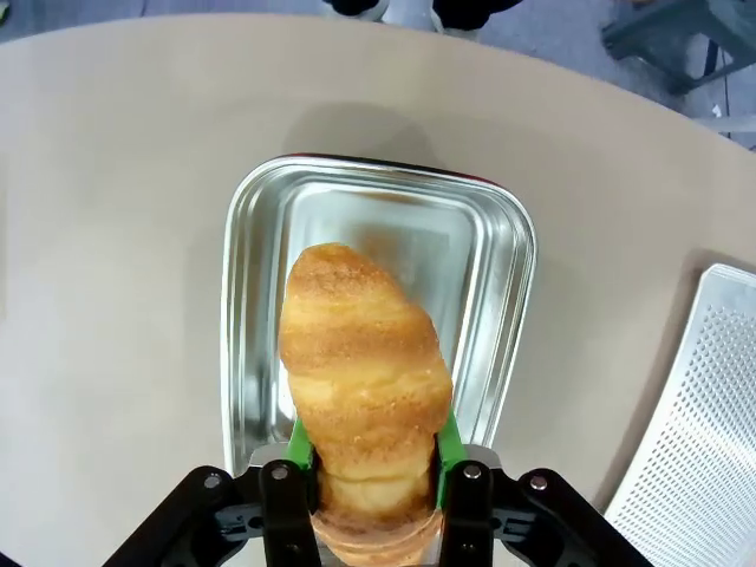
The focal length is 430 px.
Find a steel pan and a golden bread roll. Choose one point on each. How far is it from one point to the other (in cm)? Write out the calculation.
Steel pan: at (253, 249), depth ≈ 19.1 cm
Golden bread roll: at (364, 360), depth ≈ 10.8 cm
Difference across the image ≈ 6.6 cm
Depth difference = 19.1 - 10.8 = 8.3 cm
Distance = √(difference across the image² + depth difference²) = √(6.6² + 8.3²) = 10.6 cm
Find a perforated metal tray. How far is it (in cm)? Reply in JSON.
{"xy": [709, 436], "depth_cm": 25.6}
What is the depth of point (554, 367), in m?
0.240
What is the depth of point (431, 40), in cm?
19.2
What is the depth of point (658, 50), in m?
0.802
